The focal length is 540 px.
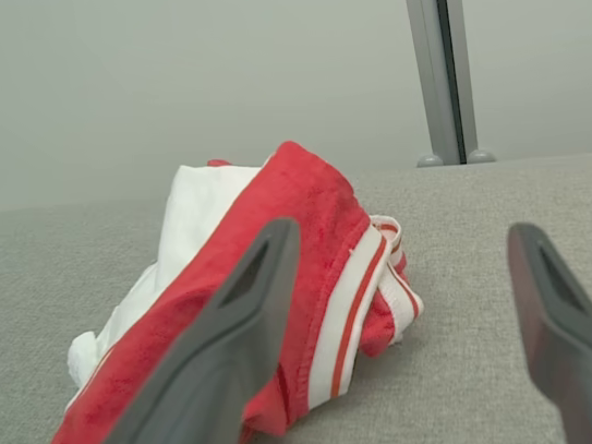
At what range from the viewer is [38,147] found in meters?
0.951

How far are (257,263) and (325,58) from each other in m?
0.631

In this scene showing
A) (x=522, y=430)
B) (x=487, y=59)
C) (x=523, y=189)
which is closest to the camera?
(x=522, y=430)

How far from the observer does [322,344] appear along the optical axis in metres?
0.212

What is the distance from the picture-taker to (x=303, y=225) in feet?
0.694

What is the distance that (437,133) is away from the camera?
0.691 metres

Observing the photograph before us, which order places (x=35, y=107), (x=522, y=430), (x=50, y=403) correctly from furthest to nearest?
(x=35, y=107), (x=50, y=403), (x=522, y=430)

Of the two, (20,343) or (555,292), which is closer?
(555,292)

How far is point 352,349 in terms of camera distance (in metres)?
0.214

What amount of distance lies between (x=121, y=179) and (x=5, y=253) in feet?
1.454

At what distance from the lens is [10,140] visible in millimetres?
962

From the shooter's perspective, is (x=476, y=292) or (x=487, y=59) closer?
(x=476, y=292)

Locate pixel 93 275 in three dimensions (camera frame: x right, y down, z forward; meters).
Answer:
(-0.137, 0.037, 0.404)

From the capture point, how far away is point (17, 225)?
0.570 meters

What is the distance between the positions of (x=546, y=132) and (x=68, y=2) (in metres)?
0.662

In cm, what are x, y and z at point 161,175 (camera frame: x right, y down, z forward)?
(-20.4, -7.4, 88.8)

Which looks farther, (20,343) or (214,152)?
(214,152)

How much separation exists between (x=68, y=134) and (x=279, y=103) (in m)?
0.368

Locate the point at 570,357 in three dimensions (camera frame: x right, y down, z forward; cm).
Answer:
(3.9, 2.0, 7.0)

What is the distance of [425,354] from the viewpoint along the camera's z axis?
0.794 ft

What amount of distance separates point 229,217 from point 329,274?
4.5cm

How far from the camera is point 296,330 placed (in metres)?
0.207

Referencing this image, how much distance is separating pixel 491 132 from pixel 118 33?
0.522 m
